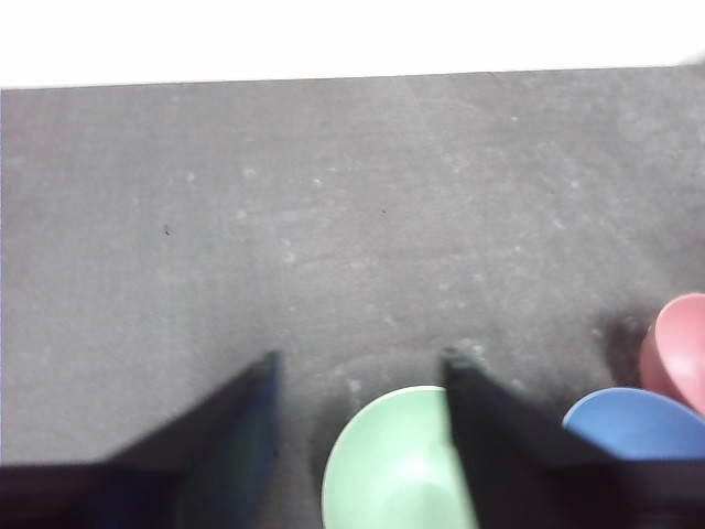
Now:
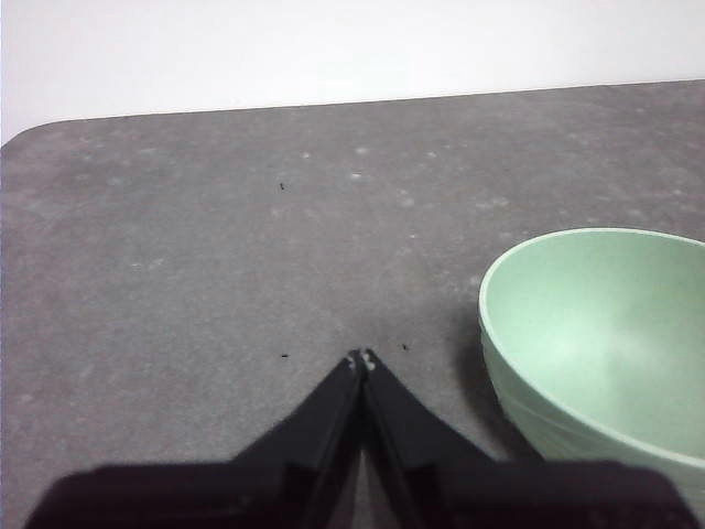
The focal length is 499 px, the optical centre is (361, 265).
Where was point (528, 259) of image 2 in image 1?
[367, 420]
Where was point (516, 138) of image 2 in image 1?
[397, 159]
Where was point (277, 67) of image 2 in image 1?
[154, 44]
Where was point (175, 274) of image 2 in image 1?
[67, 369]
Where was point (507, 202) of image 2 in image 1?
[377, 259]
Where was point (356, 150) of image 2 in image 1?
[243, 171]
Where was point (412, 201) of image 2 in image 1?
[294, 257]
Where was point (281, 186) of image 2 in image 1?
[165, 230]
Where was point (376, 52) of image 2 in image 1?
[264, 32]
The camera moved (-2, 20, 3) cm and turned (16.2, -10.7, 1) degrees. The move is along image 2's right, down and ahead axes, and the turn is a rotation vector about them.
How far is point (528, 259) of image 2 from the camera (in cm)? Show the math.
Same point in image 1: (367, 420)
Lens distortion: small
With the camera's turn undone = (367, 420) rotated by (-16.2, 10.7, -1) degrees = (475, 600)
Parallax in y = 600 - 259 = 341 px
Pixels from centre = 600 - 265 = 335 px
Depth = (focal length · move down - pixels from centre · move ahead) / parallax = (499 · 20 - 335 · 3) / 341 = (9980 - 1005) / 341 = 8975 / 341 = 26.3 cm
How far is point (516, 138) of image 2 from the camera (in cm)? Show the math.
Same point in image 1: (397, 159)
Lens distortion: small
With the camera's turn undone = (397, 159) rotated by (-16.2, 10.7, -1) degrees = (491, 300)
Parallax in y = 300 - 138 = 162 px
Pixels from centre = 300 - 265 = 35 px
Depth = (focal length · move down - pixels from centre · move ahead) / parallax = (499 · 20 - 35 · 3) / 162 = (9980 - 105) / 162 = 9875 / 162 = 61.0 cm
